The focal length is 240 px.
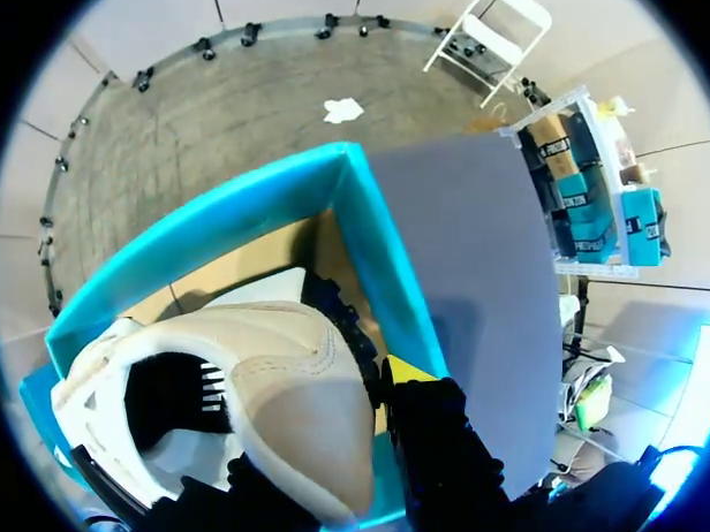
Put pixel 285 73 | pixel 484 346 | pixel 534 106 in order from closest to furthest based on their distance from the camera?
pixel 484 346 < pixel 285 73 < pixel 534 106

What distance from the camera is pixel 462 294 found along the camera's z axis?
0.930 feet

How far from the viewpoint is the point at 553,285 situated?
0.31 meters

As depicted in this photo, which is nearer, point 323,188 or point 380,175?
point 323,188

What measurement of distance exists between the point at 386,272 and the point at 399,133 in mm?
1146

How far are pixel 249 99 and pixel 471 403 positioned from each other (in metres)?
1.42

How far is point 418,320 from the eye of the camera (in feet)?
0.41

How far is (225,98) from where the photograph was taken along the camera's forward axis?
2.971 feet

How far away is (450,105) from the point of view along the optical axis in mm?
1112

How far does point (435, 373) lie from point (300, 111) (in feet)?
3.97

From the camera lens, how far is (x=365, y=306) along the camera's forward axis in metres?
0.26

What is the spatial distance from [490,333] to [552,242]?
1.12m

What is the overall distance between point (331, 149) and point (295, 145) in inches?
40.11

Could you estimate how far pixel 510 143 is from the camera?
29.4cm

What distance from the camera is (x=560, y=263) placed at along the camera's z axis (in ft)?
3.01

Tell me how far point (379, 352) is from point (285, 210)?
18.4 cm

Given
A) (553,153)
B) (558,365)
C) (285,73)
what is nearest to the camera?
(558,365)

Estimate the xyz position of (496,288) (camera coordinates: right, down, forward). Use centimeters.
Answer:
(19.3, 3.1, 29.1)

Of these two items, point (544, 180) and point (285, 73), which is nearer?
point (544, 180)

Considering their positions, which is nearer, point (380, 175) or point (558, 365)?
point (380, 175)

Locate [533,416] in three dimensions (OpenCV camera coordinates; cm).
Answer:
(35.7, 30.7, 32.1)

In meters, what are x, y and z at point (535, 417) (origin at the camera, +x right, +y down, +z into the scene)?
(0.369, 0.316, 0.323)

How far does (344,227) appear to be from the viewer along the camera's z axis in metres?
0.23
